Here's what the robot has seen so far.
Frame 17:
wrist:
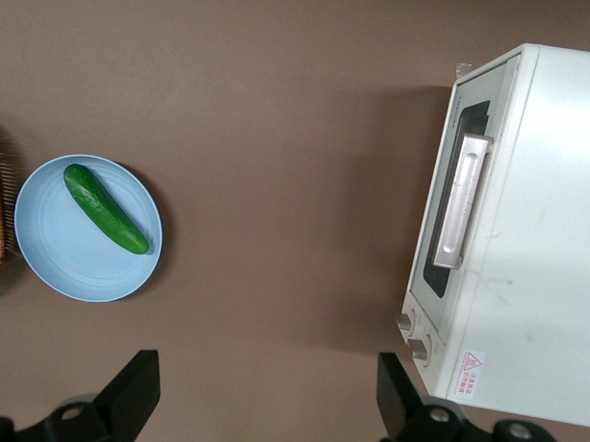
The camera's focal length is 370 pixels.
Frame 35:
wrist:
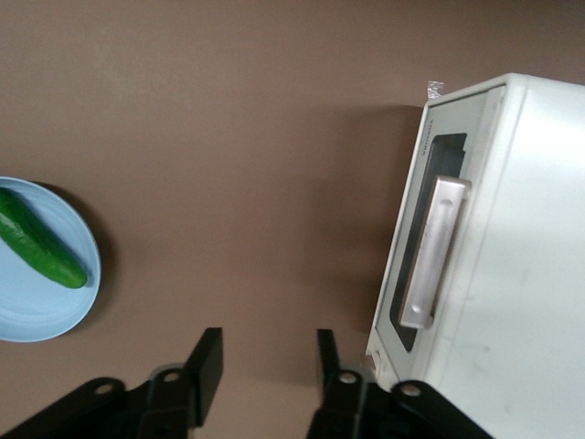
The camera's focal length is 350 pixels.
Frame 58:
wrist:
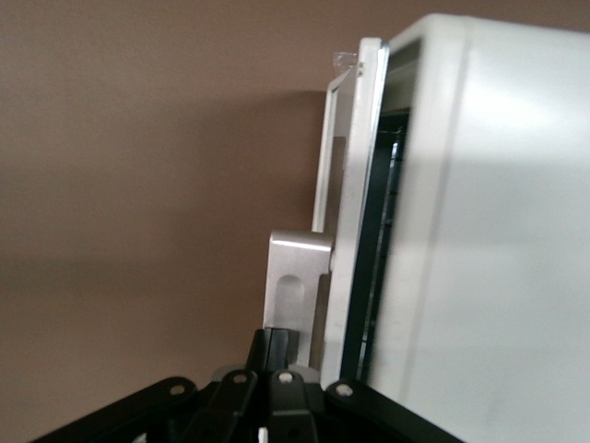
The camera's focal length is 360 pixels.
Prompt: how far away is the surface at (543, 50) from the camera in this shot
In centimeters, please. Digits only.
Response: 11.9

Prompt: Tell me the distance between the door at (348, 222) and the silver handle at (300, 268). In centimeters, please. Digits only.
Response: 3.2

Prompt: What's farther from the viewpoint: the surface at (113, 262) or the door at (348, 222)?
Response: surface at (113, 262)

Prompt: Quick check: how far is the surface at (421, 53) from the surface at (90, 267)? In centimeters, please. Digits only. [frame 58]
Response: 32.2

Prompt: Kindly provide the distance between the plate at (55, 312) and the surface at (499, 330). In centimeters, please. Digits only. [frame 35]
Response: 55.4

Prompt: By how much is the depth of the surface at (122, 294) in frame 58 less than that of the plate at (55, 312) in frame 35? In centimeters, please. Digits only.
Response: 16.6

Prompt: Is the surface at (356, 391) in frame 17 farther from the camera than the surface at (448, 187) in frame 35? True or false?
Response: True.

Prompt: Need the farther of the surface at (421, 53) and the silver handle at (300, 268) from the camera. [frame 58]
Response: silver handle at (300, 268)

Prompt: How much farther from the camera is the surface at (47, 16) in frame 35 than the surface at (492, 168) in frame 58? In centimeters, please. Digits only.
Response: 30.4

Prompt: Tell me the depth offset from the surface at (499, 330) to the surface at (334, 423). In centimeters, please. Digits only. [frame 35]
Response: -21.3

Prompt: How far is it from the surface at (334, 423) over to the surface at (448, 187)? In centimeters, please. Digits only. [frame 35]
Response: 25.0

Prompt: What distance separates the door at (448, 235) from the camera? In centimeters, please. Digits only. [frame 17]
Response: 37.0

